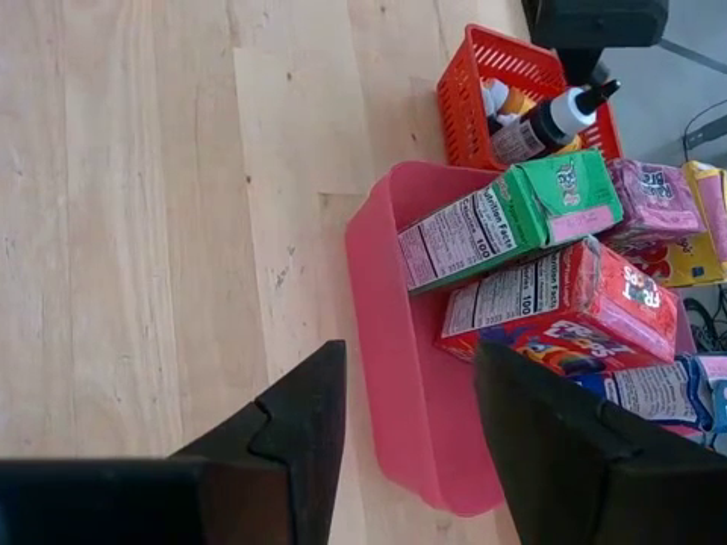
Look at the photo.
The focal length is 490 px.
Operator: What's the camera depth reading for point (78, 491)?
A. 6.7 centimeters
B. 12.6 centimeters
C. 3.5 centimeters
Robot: C.
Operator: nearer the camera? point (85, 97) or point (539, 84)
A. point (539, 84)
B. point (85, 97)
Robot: B.
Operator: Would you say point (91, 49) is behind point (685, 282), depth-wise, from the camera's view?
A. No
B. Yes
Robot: A.
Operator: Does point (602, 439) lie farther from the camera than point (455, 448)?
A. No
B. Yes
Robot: A.
